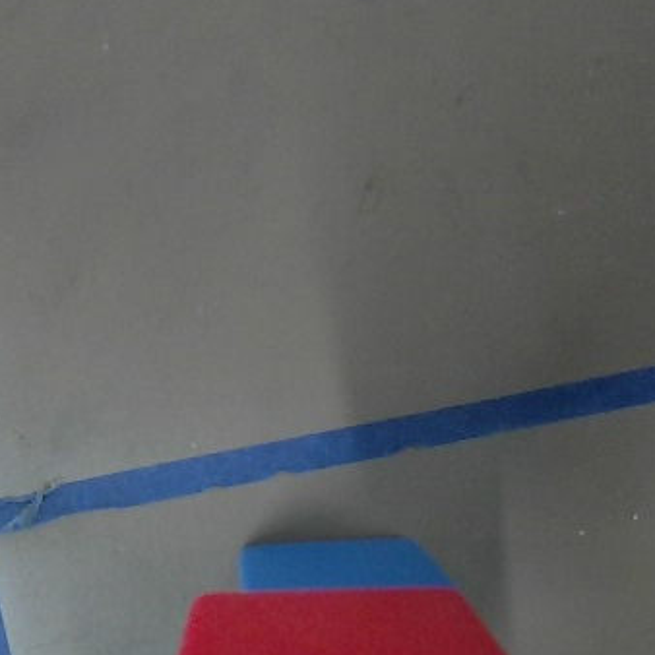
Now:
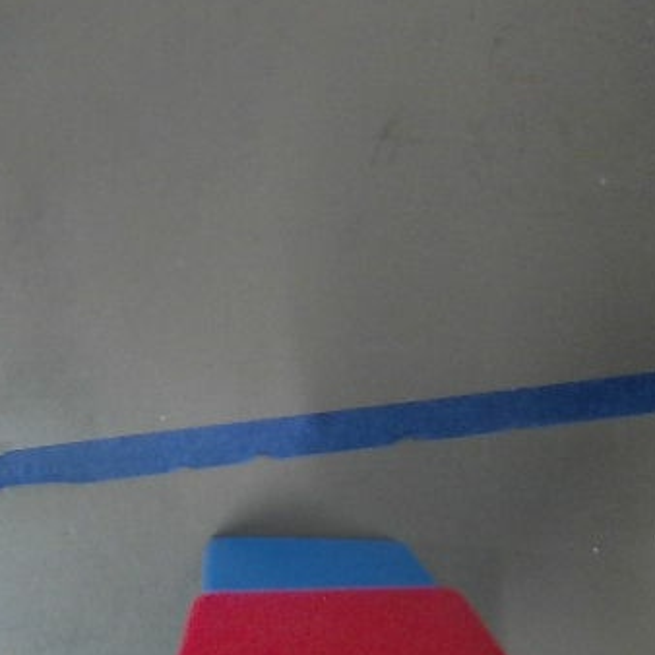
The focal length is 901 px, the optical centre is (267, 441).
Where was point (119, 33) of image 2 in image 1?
[134, 120]
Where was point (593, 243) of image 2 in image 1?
[557, 266]
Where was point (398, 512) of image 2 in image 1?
[405, 513]
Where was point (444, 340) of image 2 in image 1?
[433, 359]
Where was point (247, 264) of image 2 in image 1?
[257, 307]
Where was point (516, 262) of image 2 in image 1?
[490, 288]
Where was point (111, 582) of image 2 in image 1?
[158, 592]
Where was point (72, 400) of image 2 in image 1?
[114, 436]
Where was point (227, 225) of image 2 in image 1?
[238, 275]
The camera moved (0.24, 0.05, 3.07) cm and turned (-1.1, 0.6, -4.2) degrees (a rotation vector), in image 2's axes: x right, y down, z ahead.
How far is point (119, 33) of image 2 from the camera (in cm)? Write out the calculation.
Same point in image 1: (134, 120)
Lens distortion: small
Corrected for the turn = (134, 120) rotated by (1.1, -0.6, 4.2) degrees = (148, 91)
Parallax in y = 91 − 33 = 58 px
Pixels from centre = 91 − 441 = -350 px
Depth = (focal length × move down − pixels from centre × move ahead) ÷ parallax = (901 × 0.05 − (-350) × 3.07) ÷ 58 = (45.05 − (-1074.5)) ÷ 58 = 1119.55 ÷ 58 = 19.3 cm
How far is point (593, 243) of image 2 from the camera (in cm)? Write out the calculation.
Same point in image 1: (557, 266)
Lens distortion: small
Corrected for the turn = (557, 266) rotated by (1.1, -0.6, 4.2) degrees = (560, 270)
Parallax in x = 560 − 593 = -33 px
Pixels from centre = 560 − 267 = 293 px
Depth = (focal length × move right − pixels from centre × move ahead) ÷ parallax = (901 × 0.24 − 293 × 3.07) ÷ (-33) = (216.24 − 899.51) ÷ (-33) = -683.27 ÷ (-33) = 20.7 cm
